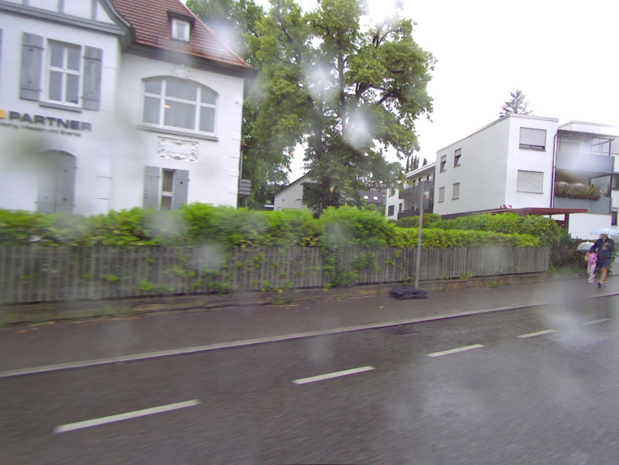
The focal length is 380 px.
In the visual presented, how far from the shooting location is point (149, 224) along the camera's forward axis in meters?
6.66

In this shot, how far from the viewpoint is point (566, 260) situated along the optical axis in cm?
1447

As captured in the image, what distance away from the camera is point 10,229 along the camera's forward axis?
18.8 ft

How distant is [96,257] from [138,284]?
29.1 inches

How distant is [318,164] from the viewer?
23914mm

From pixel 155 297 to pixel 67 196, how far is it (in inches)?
332

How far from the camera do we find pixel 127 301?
20.7 feet

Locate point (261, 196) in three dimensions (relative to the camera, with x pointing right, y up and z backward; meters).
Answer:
(-8.81, 6.46, -71.06)

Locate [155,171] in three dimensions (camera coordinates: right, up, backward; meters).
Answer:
(-5.84, 2.21, -14.72)

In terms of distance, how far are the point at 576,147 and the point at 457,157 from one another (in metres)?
8.42

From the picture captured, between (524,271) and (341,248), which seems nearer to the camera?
(341,248)

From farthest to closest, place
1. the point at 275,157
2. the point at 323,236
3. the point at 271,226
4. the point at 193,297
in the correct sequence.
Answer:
the point at 275,157 > the point at 323,236 > the point at 271,226 > the point at 193,297

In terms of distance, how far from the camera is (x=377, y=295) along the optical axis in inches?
343

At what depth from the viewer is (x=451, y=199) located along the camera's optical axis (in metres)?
32.3

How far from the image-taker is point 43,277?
5.87 meters

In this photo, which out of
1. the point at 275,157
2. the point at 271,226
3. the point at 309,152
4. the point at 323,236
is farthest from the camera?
the point at 275,157

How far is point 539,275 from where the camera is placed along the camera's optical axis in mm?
12387

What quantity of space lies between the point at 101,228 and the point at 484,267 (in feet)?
32.3

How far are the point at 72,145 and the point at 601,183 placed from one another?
30.8 metres

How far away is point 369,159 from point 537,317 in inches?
655

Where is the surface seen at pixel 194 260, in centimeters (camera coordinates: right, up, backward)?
(-205, -48, -691)

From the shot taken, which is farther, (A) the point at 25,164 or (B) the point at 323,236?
(A) the point at 25,164

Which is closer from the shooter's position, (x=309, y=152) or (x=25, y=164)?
(x=25, y=164)
